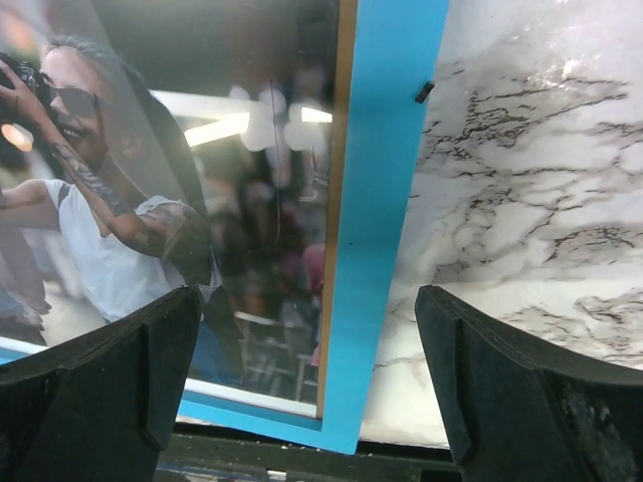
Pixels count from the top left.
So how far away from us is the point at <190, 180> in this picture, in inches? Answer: ~5.6 in
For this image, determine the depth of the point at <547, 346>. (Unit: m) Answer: ~0.086 m
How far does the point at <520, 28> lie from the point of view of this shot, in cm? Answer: ~9.9 cm
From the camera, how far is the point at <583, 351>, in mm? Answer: ~165 mm
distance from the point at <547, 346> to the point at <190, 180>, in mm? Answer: ~121 mm
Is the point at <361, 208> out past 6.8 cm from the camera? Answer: Yes
